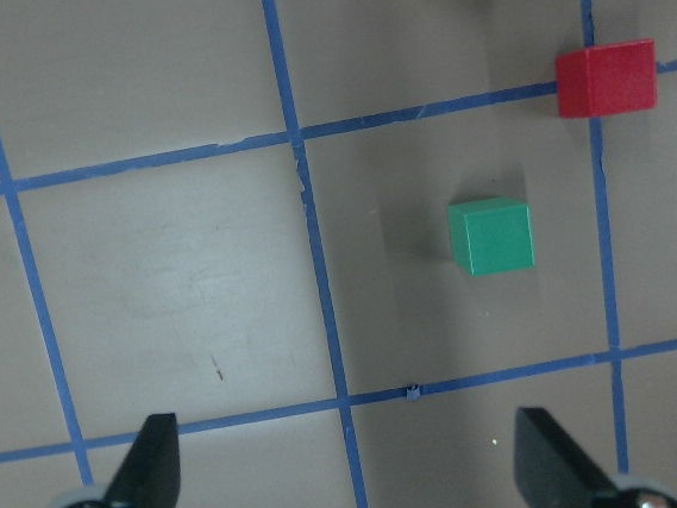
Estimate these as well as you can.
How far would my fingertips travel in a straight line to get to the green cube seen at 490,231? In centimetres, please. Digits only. 29.6
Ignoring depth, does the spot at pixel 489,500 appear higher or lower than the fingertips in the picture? lower
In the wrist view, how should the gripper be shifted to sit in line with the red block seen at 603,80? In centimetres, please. right 20.9 / up 13.5
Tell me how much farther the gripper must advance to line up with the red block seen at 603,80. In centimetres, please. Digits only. 26.3
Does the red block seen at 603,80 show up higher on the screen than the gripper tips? yes
